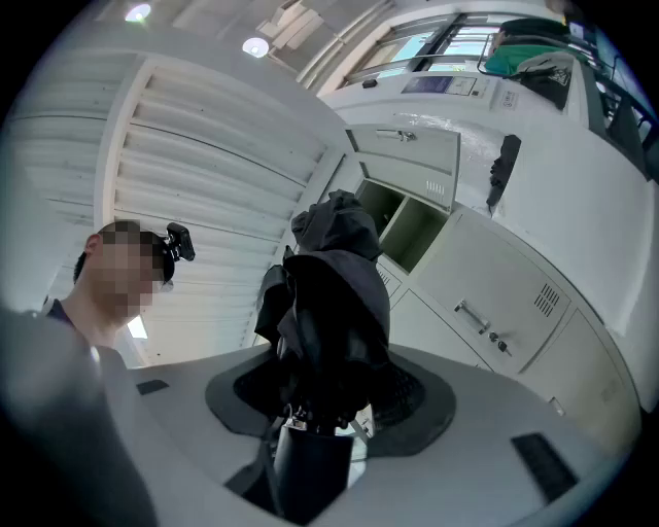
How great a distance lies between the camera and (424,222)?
30.28 inches

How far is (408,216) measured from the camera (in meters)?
0.638

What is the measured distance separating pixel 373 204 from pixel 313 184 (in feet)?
3.382

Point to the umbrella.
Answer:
(332, 299)

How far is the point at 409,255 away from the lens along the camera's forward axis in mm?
865

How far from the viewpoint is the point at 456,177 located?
1.005 feet

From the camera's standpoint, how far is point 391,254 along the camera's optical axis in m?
0.762

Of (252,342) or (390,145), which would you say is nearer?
(390,145)

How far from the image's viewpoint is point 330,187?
1.566m

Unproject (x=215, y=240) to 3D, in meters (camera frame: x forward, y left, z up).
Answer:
(1.387, 1.190, 0.231)

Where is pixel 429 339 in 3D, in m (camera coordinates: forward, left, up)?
(0.411, -0.309, -0.239)

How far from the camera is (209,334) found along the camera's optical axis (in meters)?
1.956

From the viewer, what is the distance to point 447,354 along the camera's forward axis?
0.363 metres

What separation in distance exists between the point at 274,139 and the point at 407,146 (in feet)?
4.470

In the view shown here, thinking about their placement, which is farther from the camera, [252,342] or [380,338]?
[252,342]

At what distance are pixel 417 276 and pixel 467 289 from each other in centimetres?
15.8

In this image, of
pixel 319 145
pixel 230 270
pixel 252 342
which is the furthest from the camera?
pixel 252 342

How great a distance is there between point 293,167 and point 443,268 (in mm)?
1609
